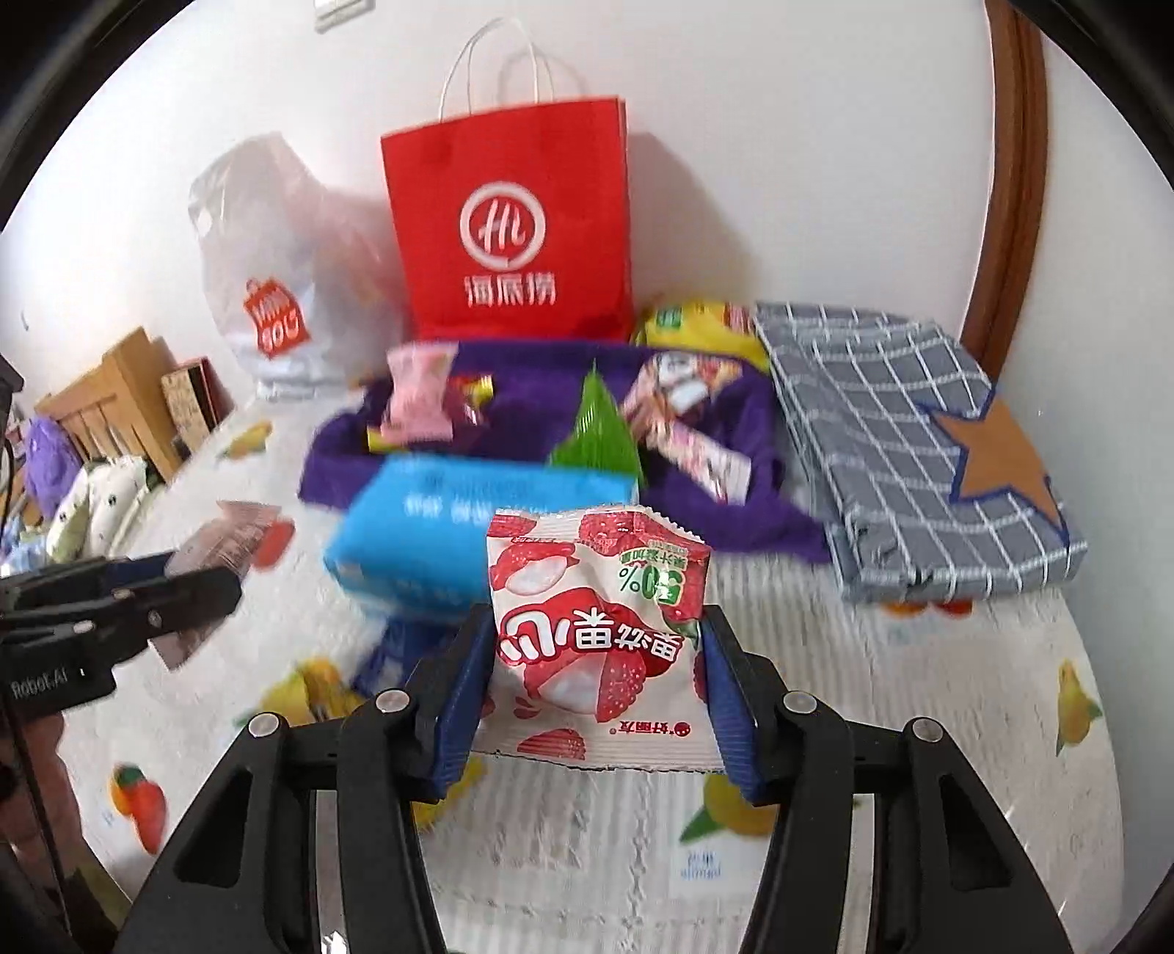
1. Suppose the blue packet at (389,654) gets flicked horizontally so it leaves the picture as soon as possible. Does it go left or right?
left
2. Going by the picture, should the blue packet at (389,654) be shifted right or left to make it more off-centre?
left
